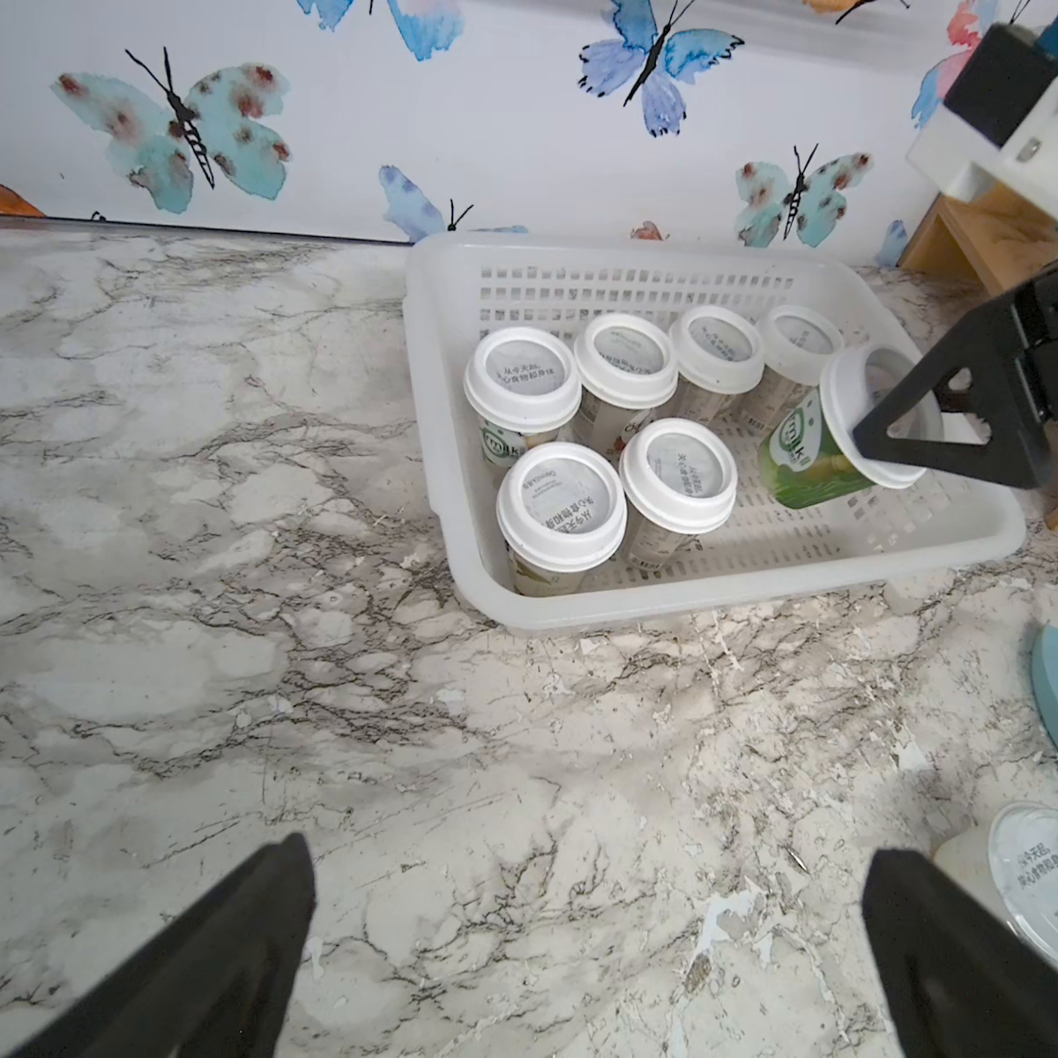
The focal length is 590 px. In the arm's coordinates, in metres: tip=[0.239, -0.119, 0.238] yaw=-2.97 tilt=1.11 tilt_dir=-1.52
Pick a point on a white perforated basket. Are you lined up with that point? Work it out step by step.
White perforated basket: at (740, 595)
Going straight down, the gripper lands at: (477, 956)
Offset right in the image ≈ 0.103 m
Offset up in the image ≈ 0.130 m
Image right, in the arm's axes = (cos(yaw), sin(yaw)) = (cos(-2.97), sin(-2.97)) = (-0.985, -0.171)
Image up, in the arm's axes = (-sin(yaw), cos(yaw)) = (0.171, -0.985)
Move = offset right · image right + offset up · image up = 0.103 · (-0.985, -0.171) + 0.130 · (0.171, -0.985) = (-0.079, -0.146) m
Goal = tip + move = (0.239, -0.119) + (-0.079, -0.146) = (0.160, -0.265) m
Distance to move = √((-0.079)² + (-0.146)²) = 0.166 m
Lined up (within 0.02 m)? 0.166 ≥ 0.02, so no
